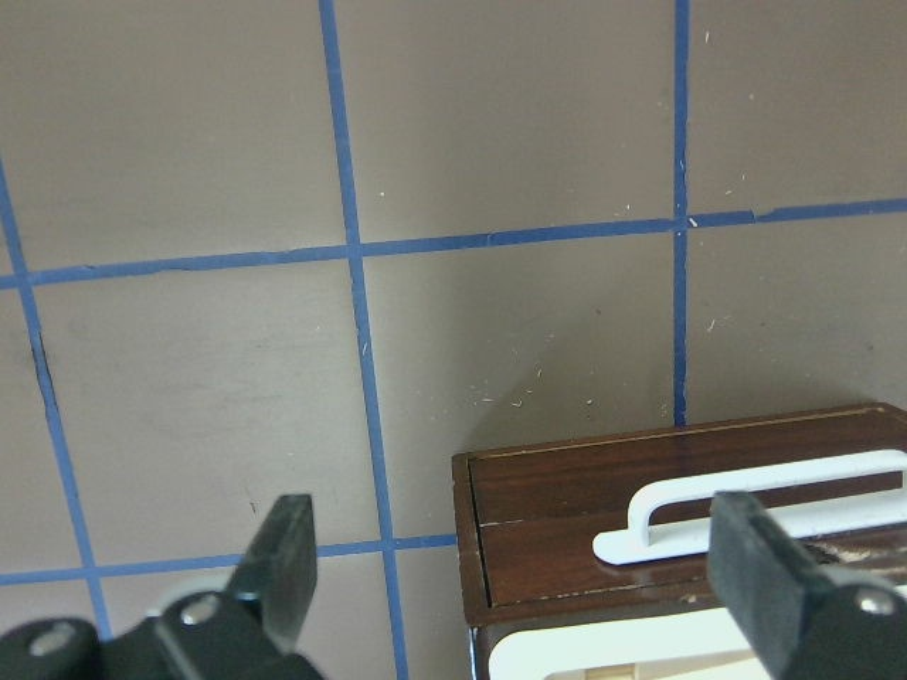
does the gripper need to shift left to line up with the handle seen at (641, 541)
Nope
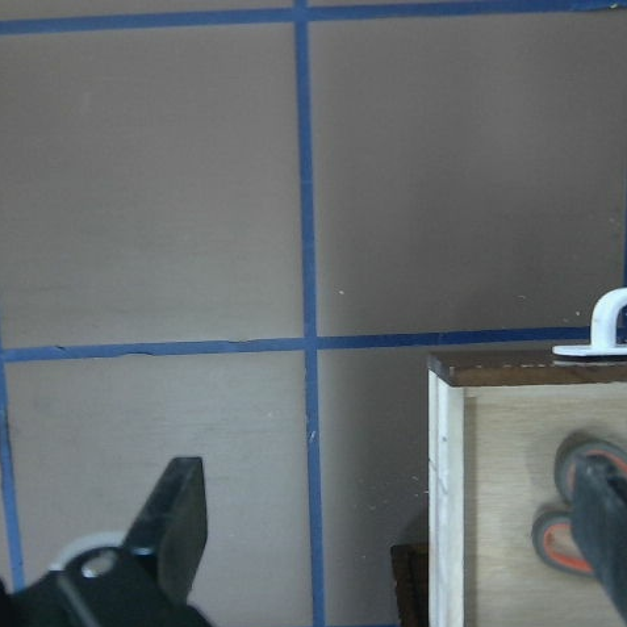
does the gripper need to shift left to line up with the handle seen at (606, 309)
Nope
